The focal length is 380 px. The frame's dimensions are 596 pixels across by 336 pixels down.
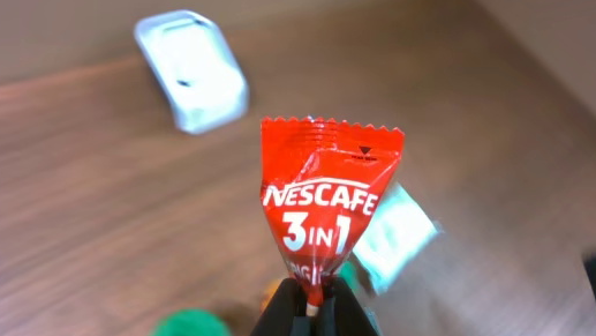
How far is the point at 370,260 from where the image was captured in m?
0.439

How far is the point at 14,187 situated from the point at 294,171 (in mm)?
439

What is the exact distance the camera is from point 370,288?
1.460ft

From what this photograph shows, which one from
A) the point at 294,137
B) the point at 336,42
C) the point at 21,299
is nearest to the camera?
the point at 294,137

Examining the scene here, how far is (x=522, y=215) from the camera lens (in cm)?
55.8

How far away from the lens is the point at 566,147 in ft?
2.178

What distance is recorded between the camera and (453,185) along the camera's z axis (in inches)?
21.82

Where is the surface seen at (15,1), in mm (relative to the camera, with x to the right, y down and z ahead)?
(-295, -174, 401)

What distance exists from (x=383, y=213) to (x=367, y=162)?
383mm

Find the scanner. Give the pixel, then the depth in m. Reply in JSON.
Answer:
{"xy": [191, 69], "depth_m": 0.456}

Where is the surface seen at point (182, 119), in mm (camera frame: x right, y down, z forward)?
(-140, -59, 463)

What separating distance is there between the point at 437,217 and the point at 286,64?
0.328 meters

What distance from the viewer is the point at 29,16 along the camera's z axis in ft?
1.379

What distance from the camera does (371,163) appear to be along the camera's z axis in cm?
9.6

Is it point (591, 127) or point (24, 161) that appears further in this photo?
point (591, 127)

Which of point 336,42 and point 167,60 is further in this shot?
point 336,42

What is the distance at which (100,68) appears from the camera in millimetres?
513

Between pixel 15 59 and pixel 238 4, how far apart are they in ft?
0.969
